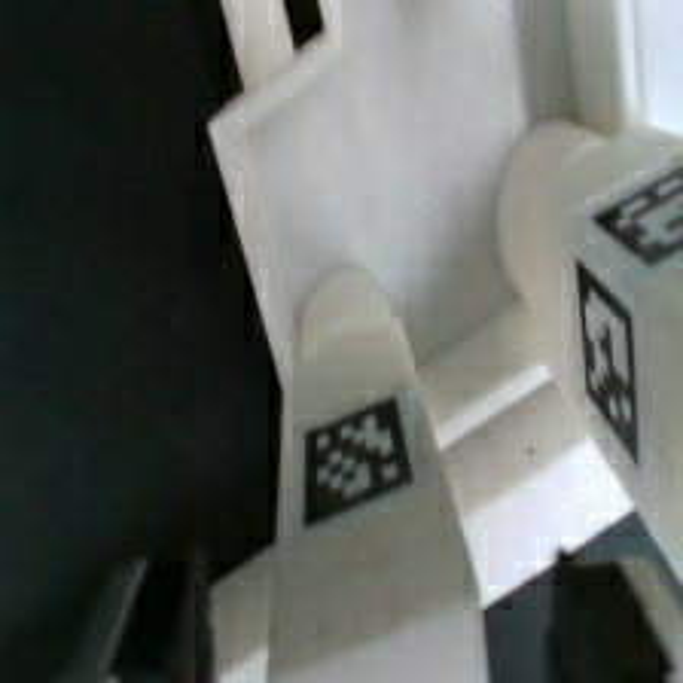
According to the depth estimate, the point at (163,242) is 0.15 m from the camera.
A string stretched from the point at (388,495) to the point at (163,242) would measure 0.09 m.
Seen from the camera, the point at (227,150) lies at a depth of 0.12 m.
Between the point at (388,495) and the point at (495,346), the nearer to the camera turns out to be the point at (388,495).
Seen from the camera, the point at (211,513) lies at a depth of 0.17 m.
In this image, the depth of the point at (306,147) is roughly 0.14 m.
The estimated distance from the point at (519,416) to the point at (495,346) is 0.02 m.
